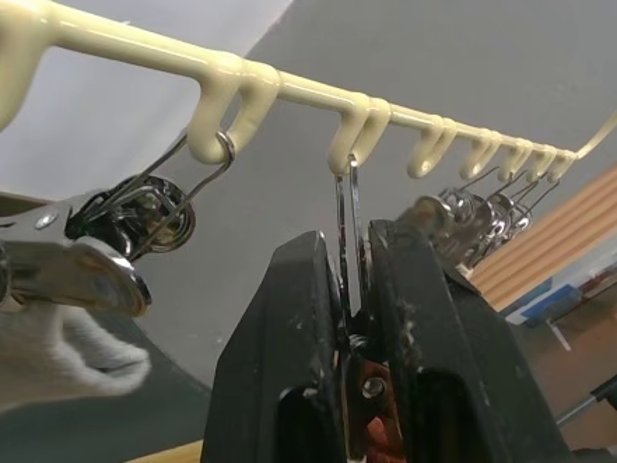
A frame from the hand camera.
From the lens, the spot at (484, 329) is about 7.1 centimetres away.
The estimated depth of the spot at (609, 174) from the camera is 45.4 centimetres.
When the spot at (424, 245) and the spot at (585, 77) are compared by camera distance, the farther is the spot at (585, 77).
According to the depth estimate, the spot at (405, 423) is 6.5 centimetres from the camera.
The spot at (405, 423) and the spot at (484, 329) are 1.6 centimetres apart.
